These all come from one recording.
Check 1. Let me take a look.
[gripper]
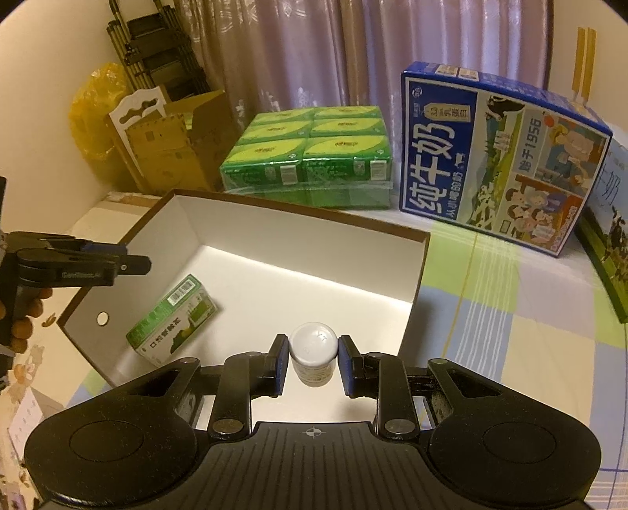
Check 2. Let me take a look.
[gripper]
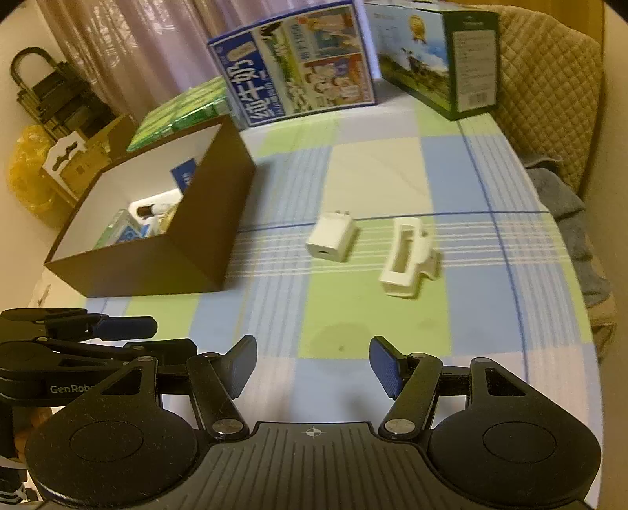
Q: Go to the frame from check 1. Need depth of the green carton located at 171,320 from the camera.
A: The green carton located at 171,320 sits about 31.4 centimeters away.
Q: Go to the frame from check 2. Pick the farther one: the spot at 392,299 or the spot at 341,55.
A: The farther one is the spot at 341,55.
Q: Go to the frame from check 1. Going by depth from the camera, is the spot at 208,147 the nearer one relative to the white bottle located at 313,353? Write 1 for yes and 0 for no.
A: 0
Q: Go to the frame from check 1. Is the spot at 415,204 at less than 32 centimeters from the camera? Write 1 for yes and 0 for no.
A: 0
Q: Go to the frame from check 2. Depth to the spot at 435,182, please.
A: 36.4 centimeters or so.
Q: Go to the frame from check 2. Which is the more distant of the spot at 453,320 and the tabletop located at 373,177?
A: The farther one is the tabletop located at 373,177.
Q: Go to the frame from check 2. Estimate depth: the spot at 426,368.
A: Its depth is about 8.5 centimeters.
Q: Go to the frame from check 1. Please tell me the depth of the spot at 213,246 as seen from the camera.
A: It's roughly 44.7 centimeters from the lens.
